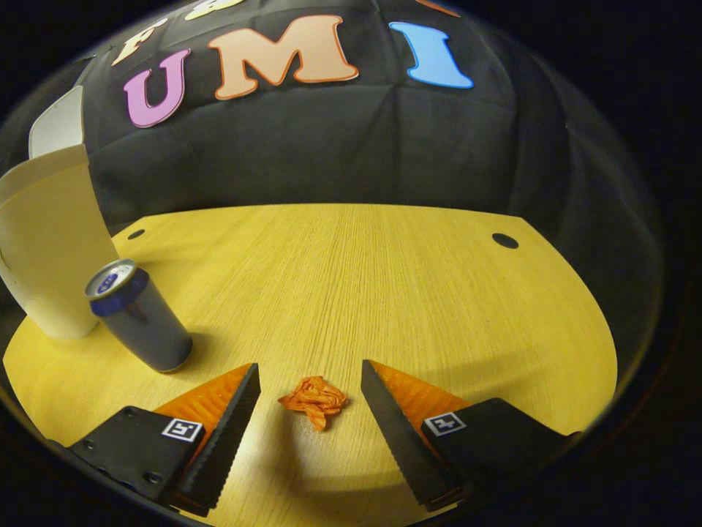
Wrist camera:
Prompt: Looking at this photo, would you say the blue-topped pop can near (140, 316) is nearer to the camera than the desk near (369, 293)?
(A) No (B) Yes
Response: B

Prompt: Looking at this photo, would you say the small crumpled orange paper near (314, 399) is nearer to the camera than point (492, 327)?
(A) No (B) Yes
Response: B

Prompt: Looking at this photo, would you say point (470, 284) is nearer to the camera than point (226, 209)?
(A) Yes (B) No
Response: A

Prompt: Looking at this photo, would you say point (468, 374) is nearer to the camera than point (218, 148)?
(A) No (B) Yes
Response: B

Prompt: Looking at this photo, would you say point (318, 424) is nearer to the camera than point (376, 318)?
(A) Yes (B) No
Response: A

Prompt: What is the Euclidean distance between the desk near (369, 293) and the blue-topped pop can near (140, 316)?
(A) 10.9 cm (B) 5.4 cm (C) 2.7 cm (D) 22.0 cm
Response: D

